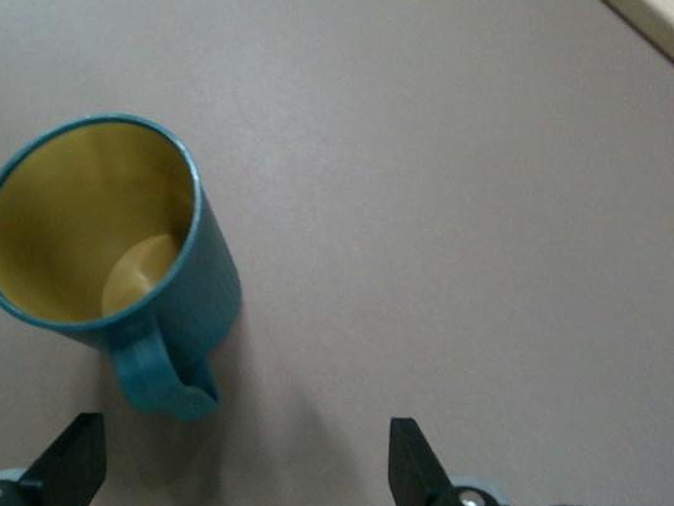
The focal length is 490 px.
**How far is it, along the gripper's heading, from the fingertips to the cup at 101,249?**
About 8.1 cm.

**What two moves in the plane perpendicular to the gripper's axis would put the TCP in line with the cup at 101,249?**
Shift 7.8 cm left and 6.1 cm up.

